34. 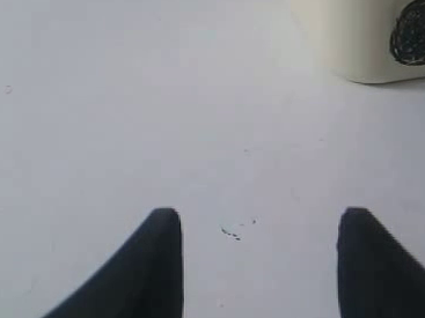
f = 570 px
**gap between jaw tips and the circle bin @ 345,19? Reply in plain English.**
32.3 cm away.

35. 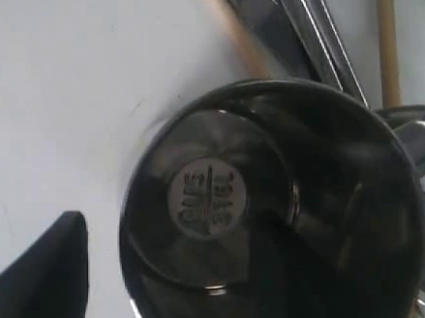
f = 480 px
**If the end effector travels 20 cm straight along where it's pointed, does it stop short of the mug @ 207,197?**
Nope

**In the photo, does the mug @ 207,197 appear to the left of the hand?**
Nope

